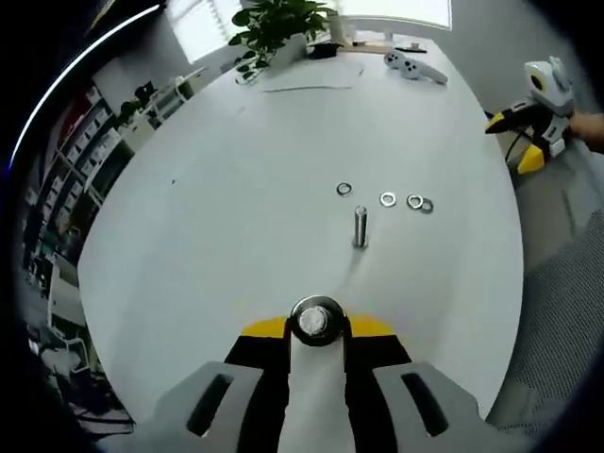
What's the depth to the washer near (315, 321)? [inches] Roughly 4.9 in from the viewpoint.
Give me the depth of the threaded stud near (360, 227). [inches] Close to 6.3 in.
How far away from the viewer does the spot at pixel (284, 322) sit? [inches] Roughly 4.0 in.
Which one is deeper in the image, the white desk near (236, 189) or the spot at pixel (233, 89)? The more distant is the spot at pixel (233, 89).
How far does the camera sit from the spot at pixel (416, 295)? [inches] Roughly 6.4 in.
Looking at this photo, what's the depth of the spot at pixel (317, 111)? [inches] That's 13.0 in.
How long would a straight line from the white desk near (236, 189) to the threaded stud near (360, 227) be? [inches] I'd say 7.7 in.
